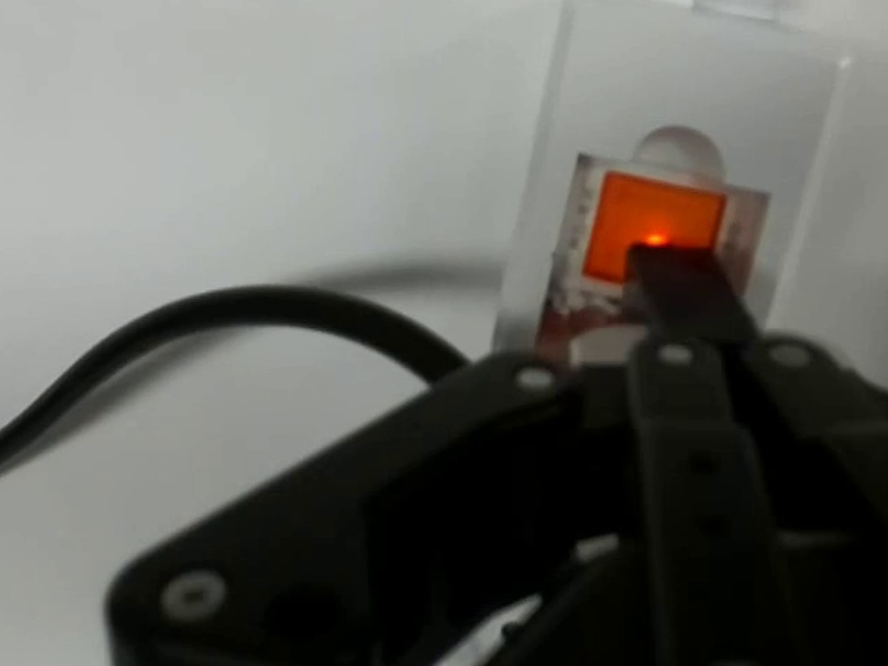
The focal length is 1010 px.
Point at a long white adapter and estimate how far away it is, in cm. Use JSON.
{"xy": [694, 90], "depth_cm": 16.7}
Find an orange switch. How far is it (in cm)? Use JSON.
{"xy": [658, 214], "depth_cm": 17.5}
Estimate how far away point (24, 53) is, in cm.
22.1
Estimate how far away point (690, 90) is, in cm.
16.7
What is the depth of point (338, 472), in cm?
10.2
